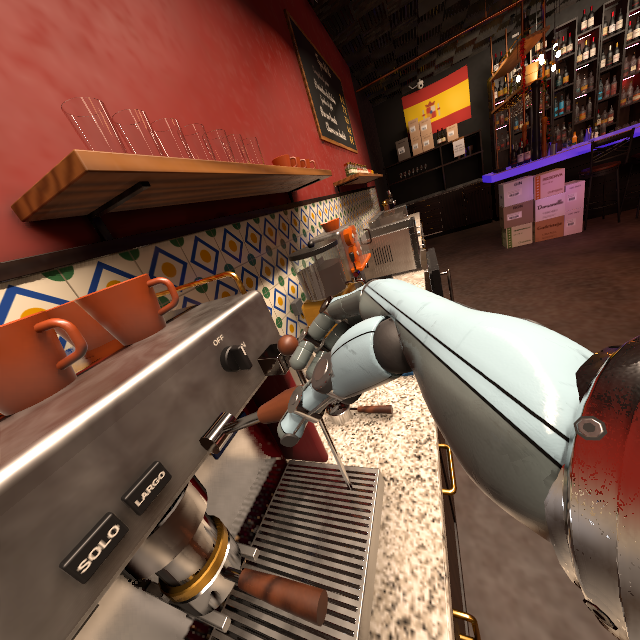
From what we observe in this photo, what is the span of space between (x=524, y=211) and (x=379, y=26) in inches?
119.76

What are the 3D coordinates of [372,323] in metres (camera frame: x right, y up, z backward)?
(0.023, -0.002, -0.112)

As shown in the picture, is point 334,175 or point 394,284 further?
point 334,175

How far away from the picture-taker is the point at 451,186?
6.04 metres

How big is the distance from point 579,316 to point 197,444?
291.5cm

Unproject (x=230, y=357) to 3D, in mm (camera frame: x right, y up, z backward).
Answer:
(-104, -44, -296)

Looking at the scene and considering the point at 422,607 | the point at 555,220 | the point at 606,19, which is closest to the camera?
the point at 422,607

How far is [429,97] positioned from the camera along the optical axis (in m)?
5.42

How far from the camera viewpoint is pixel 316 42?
2.44 m

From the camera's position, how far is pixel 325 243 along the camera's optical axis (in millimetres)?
1059

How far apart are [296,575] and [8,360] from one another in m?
0.47

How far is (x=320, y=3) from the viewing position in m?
2.41

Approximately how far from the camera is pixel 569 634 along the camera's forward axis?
2.663ft

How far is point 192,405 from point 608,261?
160.23 inches

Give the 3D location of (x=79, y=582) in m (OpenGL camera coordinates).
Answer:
(-0.154, -0.168, -0.163)

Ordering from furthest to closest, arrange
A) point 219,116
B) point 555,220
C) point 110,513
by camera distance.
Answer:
point 555,220
point 219,116
point 110,513

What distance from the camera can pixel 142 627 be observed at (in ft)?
0.98

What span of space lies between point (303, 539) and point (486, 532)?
3.700 ft

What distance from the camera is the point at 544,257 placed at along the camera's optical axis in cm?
327.3

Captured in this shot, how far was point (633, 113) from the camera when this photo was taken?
15.077ft

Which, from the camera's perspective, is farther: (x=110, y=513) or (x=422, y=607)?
(x=422, y=607)

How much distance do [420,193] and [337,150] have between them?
4.64 metres
